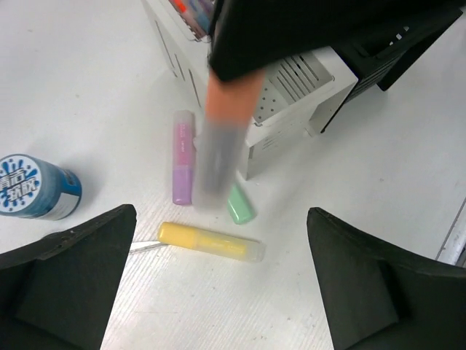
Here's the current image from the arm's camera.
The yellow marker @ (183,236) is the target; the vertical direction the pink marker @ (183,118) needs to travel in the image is down.
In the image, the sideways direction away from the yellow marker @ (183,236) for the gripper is right.
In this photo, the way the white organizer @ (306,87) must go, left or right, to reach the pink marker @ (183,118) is left.
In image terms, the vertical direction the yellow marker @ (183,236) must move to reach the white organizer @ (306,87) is up.
